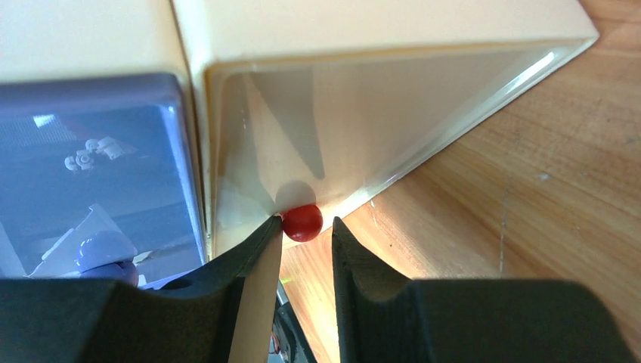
Which is at less depth: the point at [313, 333] or the point at [298, 179]?
point at [298, 179]
Which is nearer to the camera, would you say: the point at [512, 64] or the point at [469, 240]?
point at [512, 64]
I'm trying to figure out if the point at [367, 193] or the point at [495, 262] is closer to the camera. Which?
point at [495, 262]
